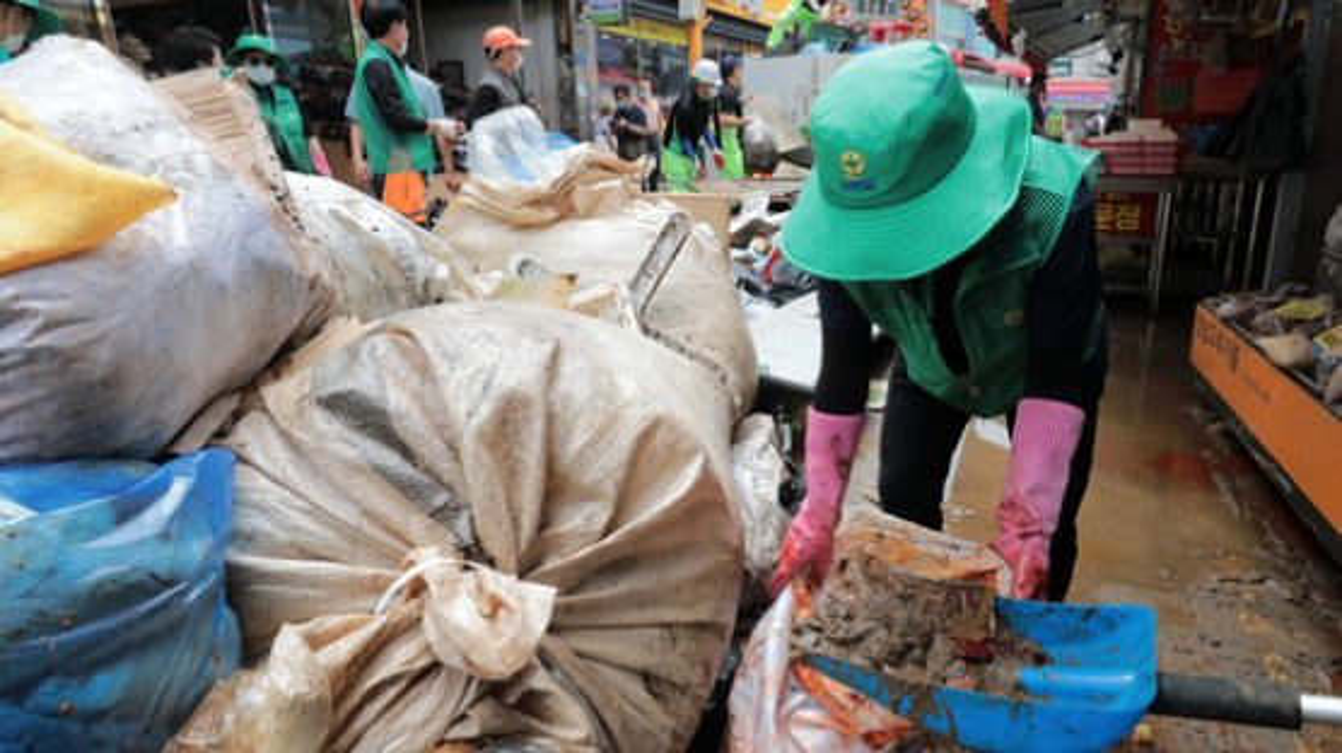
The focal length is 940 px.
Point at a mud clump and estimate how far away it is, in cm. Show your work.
Pixel: (913, 628)
Opposite edges: (817, 599), (1046, 662)
Size in pixels = √((1046 − 817)² + (662 − 599)²) = 238 px
Real size ≈ 32.1 cm
Distance from the camera = focal length × real size ÷ size in pixels = 940 × 32.1 ÷ 238 = 126.8 cm
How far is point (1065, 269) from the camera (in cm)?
128.2
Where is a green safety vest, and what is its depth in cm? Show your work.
Pixel: (988, 293)
Opposite edges: (925, 389), (1080, 150)
Size in pixels = √((1080 − 925)² + (389 − 150)²) = 285 px
Real size ≈ 41.1 cm
Distance from the camera = focal length × real size ÷ size in pixels = 940 × 41.1 ÷ 285 = 135.6 cm
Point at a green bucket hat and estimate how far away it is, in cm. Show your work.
Pixel: (903, 167)
Opposite edges: (804, 269), (983, 88)
Size in pixels = √((983 − 804)² + (269 − 88)²) = 255 px
Real size ≈ 31.6 cm
Distance from the camera = focal length × real size ÷ size in pixels = 940 × 31.6 ÷ 255 = 116.5 cm
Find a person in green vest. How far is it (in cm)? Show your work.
Pixel: (949, 307)
Opposite edges: (915, 42), (1017, 597)
Size in pixels = √((1017 − 915)² + (597 − 42)²) = 564 px
Real size ≈ 78.1 cm
Distance from the camera = focal length × real size ÷ size in pixels = 940 × 78.1 ÷ 564 = 130.2 cm
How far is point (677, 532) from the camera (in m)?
1.218
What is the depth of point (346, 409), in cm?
124.0
